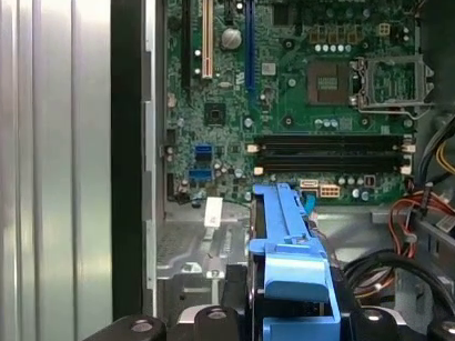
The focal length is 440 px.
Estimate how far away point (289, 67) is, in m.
0.430
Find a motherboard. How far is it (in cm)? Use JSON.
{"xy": [295, 77], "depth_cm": 43.1}
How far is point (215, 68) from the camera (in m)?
0.428
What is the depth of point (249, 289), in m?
0.129
